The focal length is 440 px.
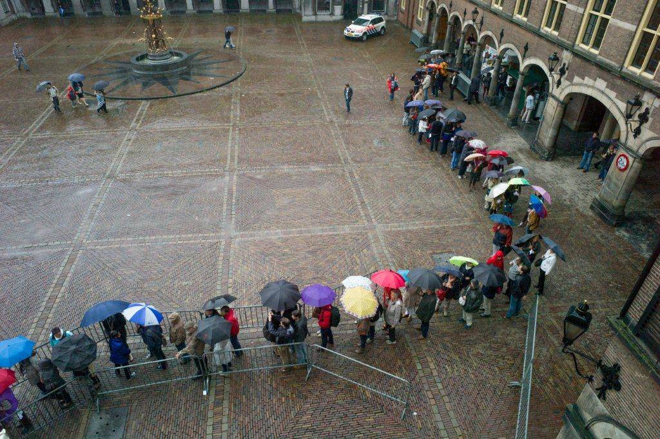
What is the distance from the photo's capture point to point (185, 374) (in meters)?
9.34

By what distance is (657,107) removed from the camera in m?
12.3

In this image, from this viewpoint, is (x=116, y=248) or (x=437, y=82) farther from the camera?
(x=437, y=82)

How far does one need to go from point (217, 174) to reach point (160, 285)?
603 centimetres

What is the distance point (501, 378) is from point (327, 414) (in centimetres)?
375

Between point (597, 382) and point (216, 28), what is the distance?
37009 mm

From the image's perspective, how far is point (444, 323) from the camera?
34.8 feet

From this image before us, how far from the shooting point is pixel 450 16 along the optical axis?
27.1 meters

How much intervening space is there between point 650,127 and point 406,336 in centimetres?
932

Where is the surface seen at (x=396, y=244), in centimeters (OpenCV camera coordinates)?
(199, 75, 1319)

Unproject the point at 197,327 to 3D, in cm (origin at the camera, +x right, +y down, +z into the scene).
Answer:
(-263, 214, 878)

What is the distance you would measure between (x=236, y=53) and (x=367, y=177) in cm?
1820

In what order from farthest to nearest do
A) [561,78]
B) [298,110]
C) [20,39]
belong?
1. [20,39]
2. [298,110]
3. [561,78]

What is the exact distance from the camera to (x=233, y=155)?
17875mm

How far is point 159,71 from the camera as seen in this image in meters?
25.4

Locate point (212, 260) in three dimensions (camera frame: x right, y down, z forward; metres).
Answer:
(-3.34, 1.17, 12.57)

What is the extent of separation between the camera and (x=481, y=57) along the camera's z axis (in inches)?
951

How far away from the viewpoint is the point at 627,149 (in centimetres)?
1331

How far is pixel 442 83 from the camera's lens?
76.9 ft

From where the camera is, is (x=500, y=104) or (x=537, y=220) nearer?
(x=537, y=220)

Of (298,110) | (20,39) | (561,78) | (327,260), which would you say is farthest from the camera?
(20,39)

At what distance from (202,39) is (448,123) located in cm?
2353

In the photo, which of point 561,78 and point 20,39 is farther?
point 20,39
